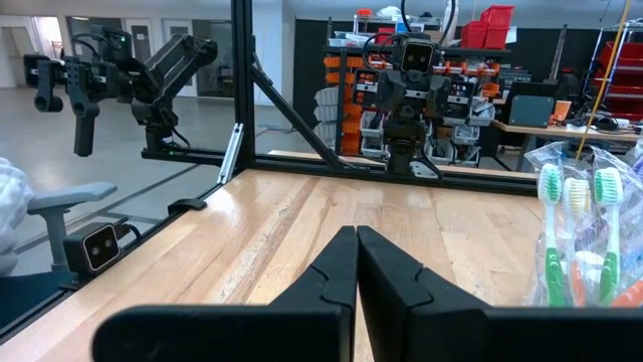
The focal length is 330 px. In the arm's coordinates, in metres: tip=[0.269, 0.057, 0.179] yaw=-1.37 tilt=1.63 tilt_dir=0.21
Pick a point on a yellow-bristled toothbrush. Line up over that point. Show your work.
Yellow-bristled toothbrush: pixel (577, 195)
Where the gripper would land: below the image
Gap right in the image ~ 0.186 m
Gap up in the image ~ 0.136 m
Image right, in the arm's axes = (cos(yaw), sin(yaw)) = (cos(-1.37), sin(-1.37)) = (0.199, -0.980)
Image up, in the arm's axes = (-sin(yaw), cos(yaw)) = (0.980, 0.199)
Move = gap right * image right + gap up * image up = 0.186 * (0.199, -0.980) + 0.136 * (0.980, 0.199) = (0.170, -0.155) m
New position = tip + move = (0.269, 0.057) + (0.170, -0.155) = (0.439, -0.098) m
Distance to move = sqrt(0.170**2 + (-0.155)**2) = 0.230 m
Lined up before the move (within 0.02 m)? 0.230 >= 0.02, so no
